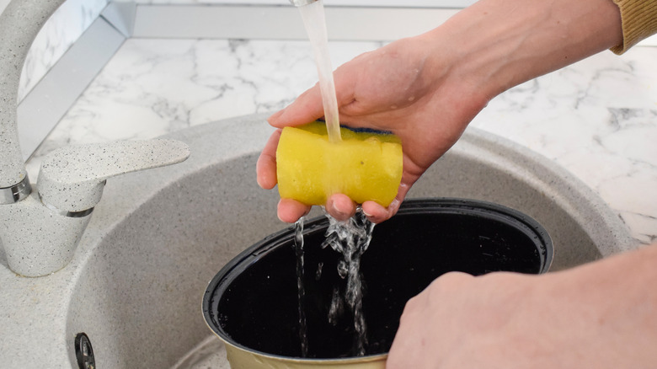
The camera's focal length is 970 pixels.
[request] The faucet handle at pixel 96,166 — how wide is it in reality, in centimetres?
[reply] 3.3 centimetres
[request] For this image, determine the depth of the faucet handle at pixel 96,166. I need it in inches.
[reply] 22.4 inches
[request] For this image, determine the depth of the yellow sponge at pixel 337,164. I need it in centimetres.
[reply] 59.5 centimetres
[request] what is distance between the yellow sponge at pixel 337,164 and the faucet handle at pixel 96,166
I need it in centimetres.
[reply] 14.4 centimetres
